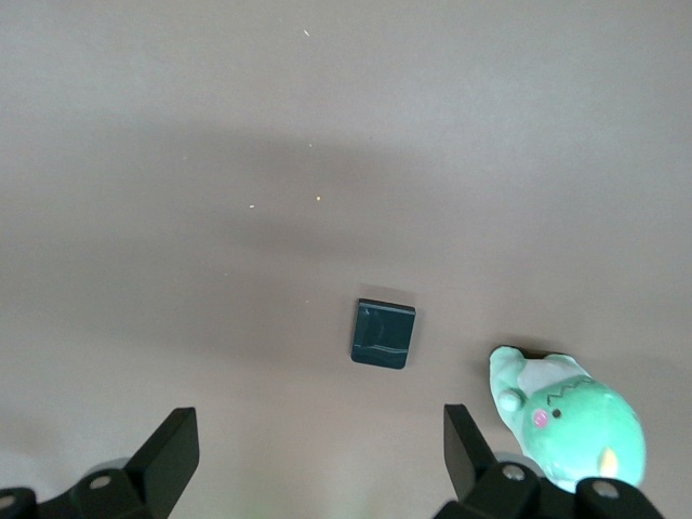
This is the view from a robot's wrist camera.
Measured side to side, is the small black phone larger than 1.6 in?
[A] Yes [B] No
A
How far off is the green plush toy @ (569, 417) from the small black phone @ (384, 332)?
[A] 8.8 in [B] 4.2 in [C] 0.9 in [D] 2.0 in
A
Checking: how far is the green plush toy from my camera right now?
[A] 4.0 in [B] 27.9 in [C] 7.6 in [D] 14.6 in
D
how far away is the small black phone from the camera in this shot
[A] 34.6 in [B] 96.0 in [C] 20.8 in [D] 57.6 in
C
